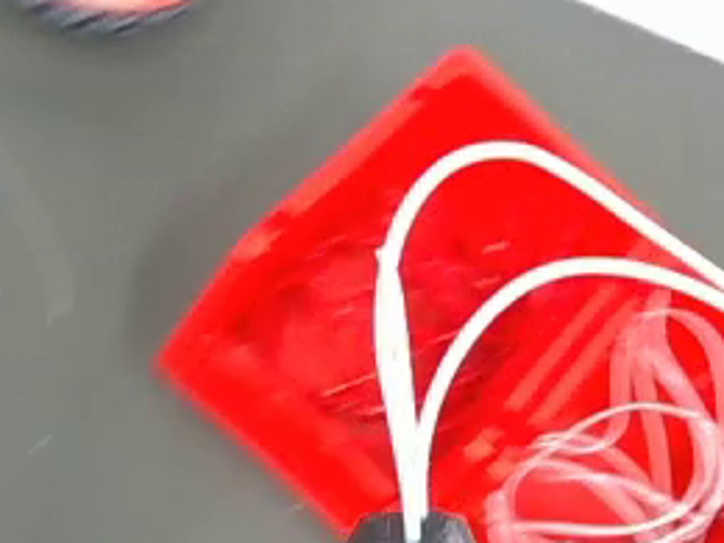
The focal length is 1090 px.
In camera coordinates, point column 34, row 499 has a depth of 16.5 inches.
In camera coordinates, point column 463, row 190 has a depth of 19.6 inches.
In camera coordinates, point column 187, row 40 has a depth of 21.0 inches.
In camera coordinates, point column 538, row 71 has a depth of 23.3 inches.
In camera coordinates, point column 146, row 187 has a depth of 19.4 inches.
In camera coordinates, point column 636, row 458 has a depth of 18.8 inches.
